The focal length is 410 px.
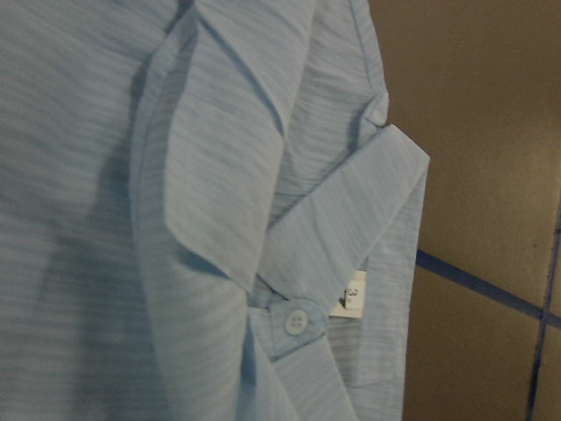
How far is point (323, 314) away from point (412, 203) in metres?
0.09

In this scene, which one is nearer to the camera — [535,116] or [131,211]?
[131,211]

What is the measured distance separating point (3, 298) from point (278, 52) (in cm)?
14.9

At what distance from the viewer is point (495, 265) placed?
0.30 metres

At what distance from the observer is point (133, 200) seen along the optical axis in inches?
5.98

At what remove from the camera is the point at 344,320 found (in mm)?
214

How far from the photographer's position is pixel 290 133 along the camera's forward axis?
200 mm

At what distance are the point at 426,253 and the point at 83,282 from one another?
19.7 cm

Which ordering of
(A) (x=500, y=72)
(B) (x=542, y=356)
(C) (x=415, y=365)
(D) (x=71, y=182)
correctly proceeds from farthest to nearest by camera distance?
(B) (x=542, y=356)
(A) (x=500, y=72)
(C) (x=415, y=365)
(D) (x=71, y=182)

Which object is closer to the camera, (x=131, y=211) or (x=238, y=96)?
(x=131, y=211)

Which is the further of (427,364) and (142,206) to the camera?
(427,364)

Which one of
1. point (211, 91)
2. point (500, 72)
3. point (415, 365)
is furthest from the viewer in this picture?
point (500, 72)

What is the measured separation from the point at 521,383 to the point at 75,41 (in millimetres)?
369

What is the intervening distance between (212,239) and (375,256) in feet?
0.36

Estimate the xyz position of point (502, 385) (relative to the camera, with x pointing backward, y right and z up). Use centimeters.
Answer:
(-30.0, 16.4, -13.1)

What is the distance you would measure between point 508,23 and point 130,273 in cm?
34.0

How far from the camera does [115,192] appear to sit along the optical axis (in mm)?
152

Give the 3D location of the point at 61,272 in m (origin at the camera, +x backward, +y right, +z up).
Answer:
(-0.143, -0.077, -0.022)

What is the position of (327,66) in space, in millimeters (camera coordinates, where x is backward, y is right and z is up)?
(-217, 25, 77)

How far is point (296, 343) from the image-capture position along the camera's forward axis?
0.642 ft

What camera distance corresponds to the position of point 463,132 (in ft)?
0.93

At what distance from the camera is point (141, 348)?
15.5 cm

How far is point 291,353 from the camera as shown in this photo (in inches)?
7.62
